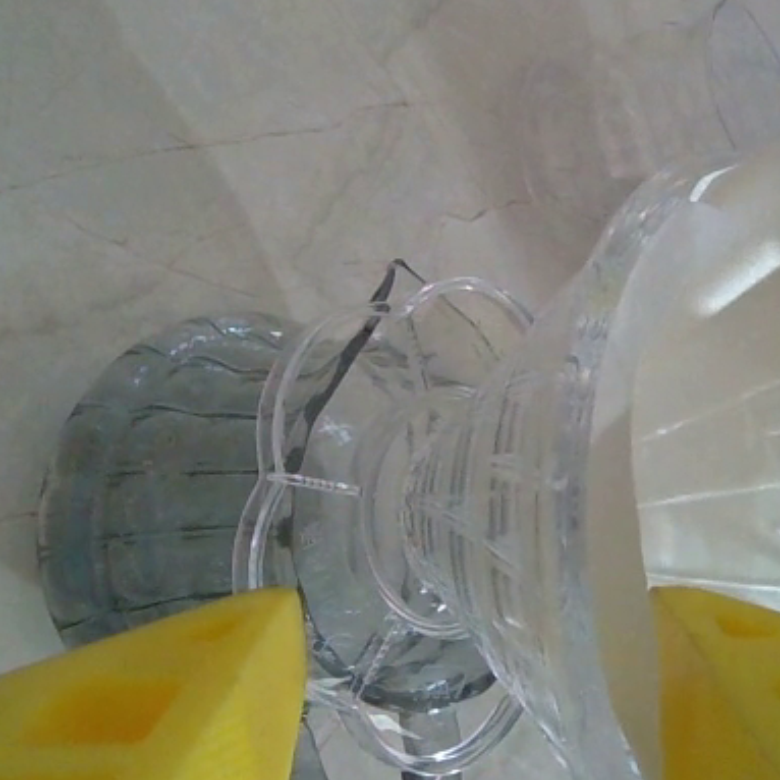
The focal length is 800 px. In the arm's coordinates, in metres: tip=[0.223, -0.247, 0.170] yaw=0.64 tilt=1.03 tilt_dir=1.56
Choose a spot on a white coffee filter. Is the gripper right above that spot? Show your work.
White coffee filter: pixel (754, 447)
Where the gripper would land: (473, 629)
Gap right in the image ≈ 0.067 m
Gap up in the image ≈ 0.028 m
Image right, in the arm's axes = (cos(yaw), sin(yaw)) = (cos(0.64), sin(0.64)) = (0.802, 0.597)
Image up, in the arm's axes = (-sin(yaw), cos(yaw)) = (-0.597, 0.802)
Move = gap right × image right + gap up × image up = 0.067 × (0.802, 0.597) + 0.028 × (-0.597, 0.802) = (0.037, 0.062) m
New position = tip + move = (0.223, -0.247) + (0.037, 0.062) = (0.260, -0.185) m
Distance to move = √(0.037² + 0.062²) = 0.072 m
Lined up (within 0.02 m)? 0.072 ≥ 0.02, so no
